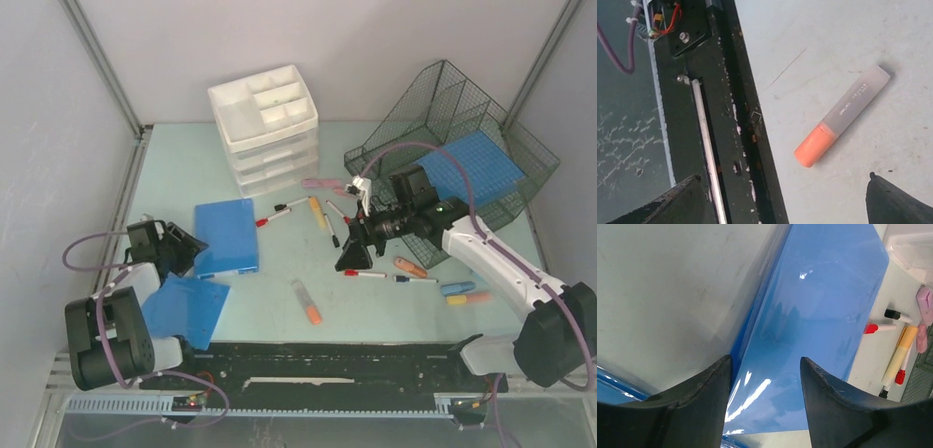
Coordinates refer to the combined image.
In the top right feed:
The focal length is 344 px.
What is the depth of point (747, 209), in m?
0.386
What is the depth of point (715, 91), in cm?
42.9
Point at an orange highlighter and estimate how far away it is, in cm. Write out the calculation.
Location: (841, 113)
Edges: (799, 163), (883, 69)
Size in pixels = sqrt((883 - 799)^2 + (163 - 69)^2) = 126 px
Physical size ≈ 11.8 cm
Distance = focal length * physical size / size in pixels = 344 * 11.8 / 126 = 32.2 cm
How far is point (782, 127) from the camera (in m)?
0.376
